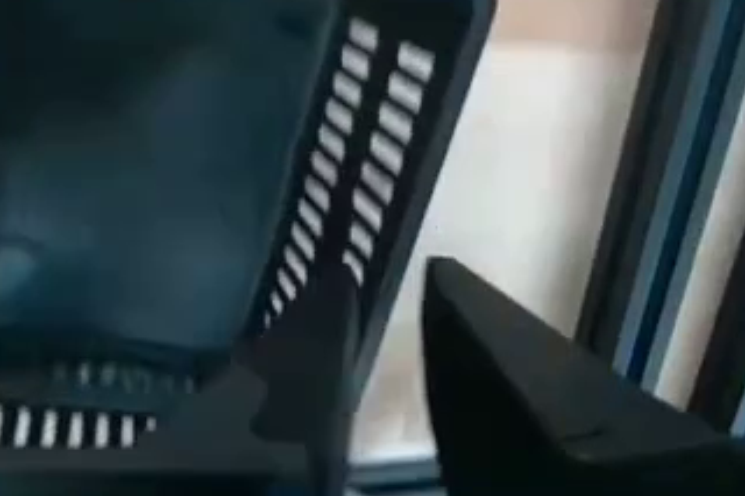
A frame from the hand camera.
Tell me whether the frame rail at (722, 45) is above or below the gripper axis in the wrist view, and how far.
Up: 0.5 in

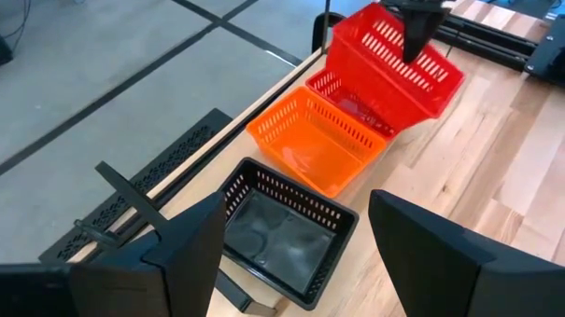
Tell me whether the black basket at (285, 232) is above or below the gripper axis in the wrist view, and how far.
Down: 7.0 in

